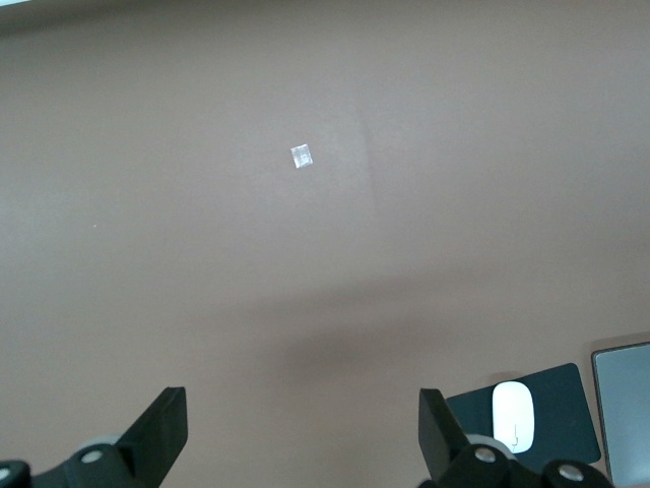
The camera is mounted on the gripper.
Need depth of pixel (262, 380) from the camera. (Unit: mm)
603 mm
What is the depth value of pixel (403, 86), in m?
0.549 m
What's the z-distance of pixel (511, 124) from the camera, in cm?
54.9 cm
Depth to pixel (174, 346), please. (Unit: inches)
23.7 in
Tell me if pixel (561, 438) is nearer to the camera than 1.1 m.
Yes
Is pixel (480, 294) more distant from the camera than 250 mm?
Yes
